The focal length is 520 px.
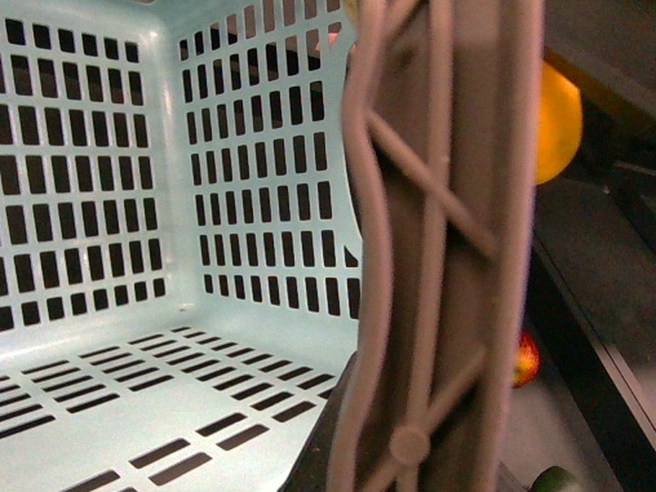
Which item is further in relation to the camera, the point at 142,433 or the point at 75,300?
the point at 75,300

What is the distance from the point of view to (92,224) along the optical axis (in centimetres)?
31.3

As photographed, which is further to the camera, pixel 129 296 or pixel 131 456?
pixel 129 296

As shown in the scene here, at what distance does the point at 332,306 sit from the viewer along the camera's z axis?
0.295m

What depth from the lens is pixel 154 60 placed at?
1.097 ft

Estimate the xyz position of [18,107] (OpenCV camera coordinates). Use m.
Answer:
(-0.169, -0.075, 0.283)

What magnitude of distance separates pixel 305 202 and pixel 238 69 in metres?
0.093

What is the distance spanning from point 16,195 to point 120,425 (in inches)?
5.84

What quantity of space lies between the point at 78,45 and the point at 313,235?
176mm

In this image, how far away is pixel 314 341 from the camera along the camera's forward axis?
29.3 cm

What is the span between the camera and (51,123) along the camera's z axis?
0.975 ft

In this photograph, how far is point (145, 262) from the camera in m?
0.330

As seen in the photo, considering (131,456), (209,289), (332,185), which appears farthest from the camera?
(209,289)

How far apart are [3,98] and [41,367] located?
5.71 inches

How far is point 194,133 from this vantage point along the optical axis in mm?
342

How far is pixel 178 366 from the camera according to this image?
0.278 m

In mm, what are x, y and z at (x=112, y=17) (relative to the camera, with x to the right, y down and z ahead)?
(-130, -138, 315)
